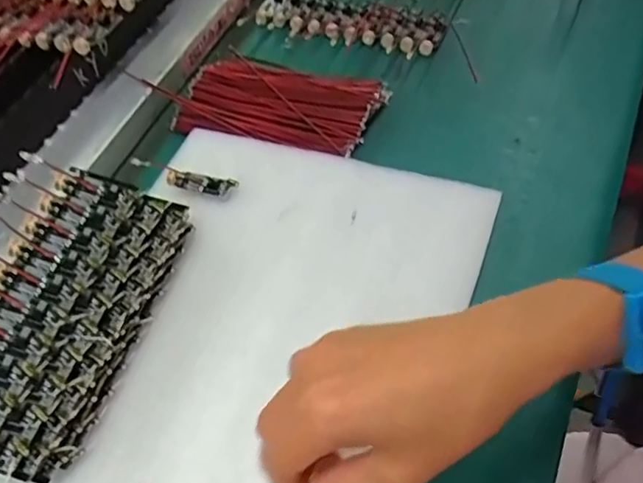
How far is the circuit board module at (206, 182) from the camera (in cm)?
37.7
